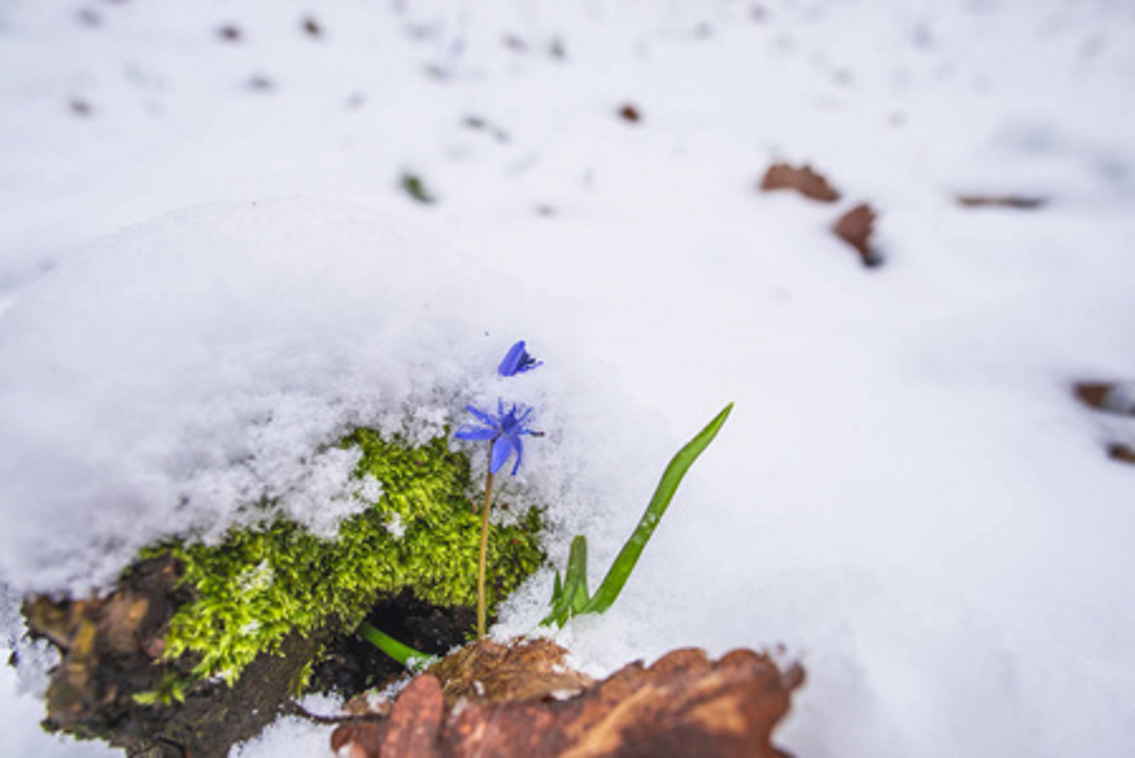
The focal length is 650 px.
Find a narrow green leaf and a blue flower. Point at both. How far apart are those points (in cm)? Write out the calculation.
Narrow green leaf: at (653, 516), depth ~ 15.6 cm
Blue flower: at (499, 433), depth ~ 16.0 cm
Gap in the image plane ~ 4.3 cm
Depth gap = 16.0 - 15.6 = 0.4 cm
Distance = sqrt(gap in the image plane**2 + depth gap**2) = sqrt(4.3**2 + 0.4**2) = 4.3 cm
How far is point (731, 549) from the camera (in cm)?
17.6
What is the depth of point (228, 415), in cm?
14.3
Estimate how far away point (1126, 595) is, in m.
0.18
